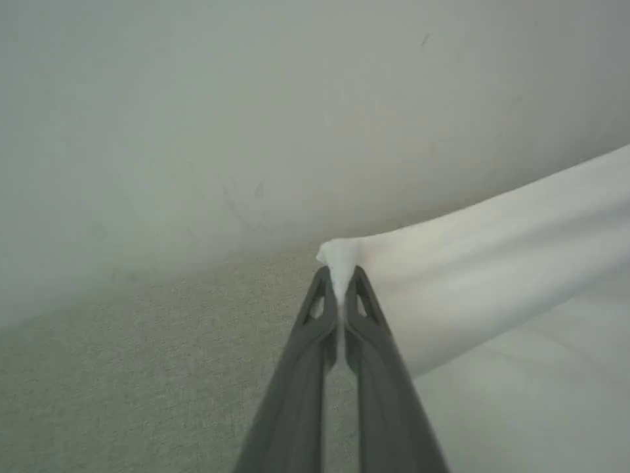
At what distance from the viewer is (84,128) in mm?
320

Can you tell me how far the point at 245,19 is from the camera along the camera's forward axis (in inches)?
11.20

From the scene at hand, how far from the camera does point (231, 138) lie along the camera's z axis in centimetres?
35.5

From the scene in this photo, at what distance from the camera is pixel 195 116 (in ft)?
1.092

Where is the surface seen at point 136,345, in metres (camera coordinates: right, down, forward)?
(-0.128, 0.079, 0.248)

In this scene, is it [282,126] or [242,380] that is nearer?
[242,380]

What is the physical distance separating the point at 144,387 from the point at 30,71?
27.5cm

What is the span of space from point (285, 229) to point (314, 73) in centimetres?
20.8

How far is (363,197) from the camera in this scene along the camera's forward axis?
448 millimetres

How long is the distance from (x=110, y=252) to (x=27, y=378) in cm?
20.5

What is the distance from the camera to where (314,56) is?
0.315m

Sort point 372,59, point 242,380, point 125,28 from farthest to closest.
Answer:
1. point 372,59
2. point 125,28
3. point 242,380

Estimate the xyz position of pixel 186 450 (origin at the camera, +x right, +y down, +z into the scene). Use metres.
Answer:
(-0.069, 0.116, 0.184)

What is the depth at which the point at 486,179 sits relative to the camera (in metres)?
0.476

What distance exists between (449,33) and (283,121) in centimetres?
20.2

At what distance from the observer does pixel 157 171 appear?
1.199 ft

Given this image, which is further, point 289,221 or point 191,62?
point 289,221
